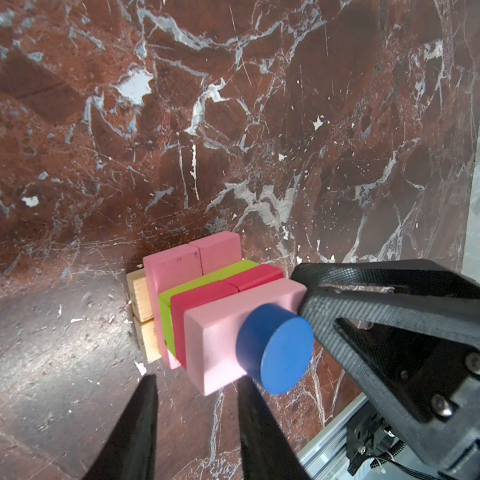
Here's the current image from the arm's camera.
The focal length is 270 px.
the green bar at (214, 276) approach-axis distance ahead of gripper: 61 millimetres.
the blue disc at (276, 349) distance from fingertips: 32 millimetres.
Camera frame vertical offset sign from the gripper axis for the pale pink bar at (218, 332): Up.
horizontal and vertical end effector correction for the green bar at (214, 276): 8 millimetres to the right, 5 millimetres up.
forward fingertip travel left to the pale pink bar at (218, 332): 17 millimetres.
